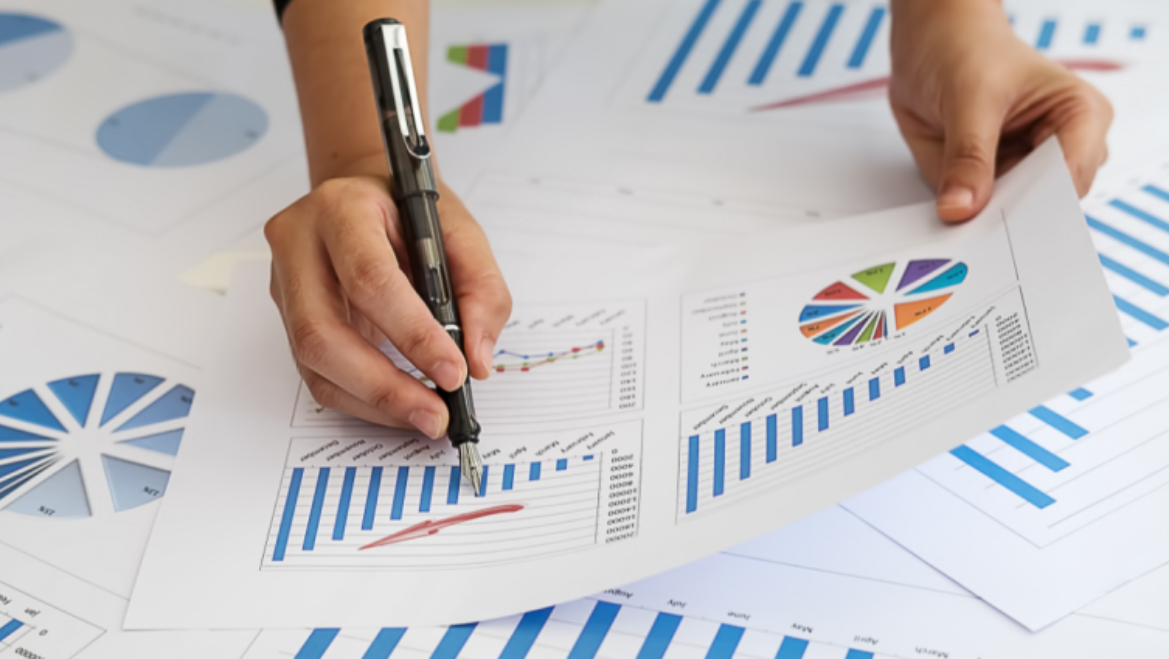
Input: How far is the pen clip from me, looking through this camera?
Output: about 41.8 centimeters
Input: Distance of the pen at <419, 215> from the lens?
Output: about 43.0 centimeters
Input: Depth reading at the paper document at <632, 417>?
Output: about 42.4 centimeters
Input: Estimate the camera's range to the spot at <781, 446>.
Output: about 39.8 centimeters
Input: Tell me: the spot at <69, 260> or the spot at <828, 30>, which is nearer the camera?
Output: the spot at <69, 260>
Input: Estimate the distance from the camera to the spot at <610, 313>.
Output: about 46.5 centimeters
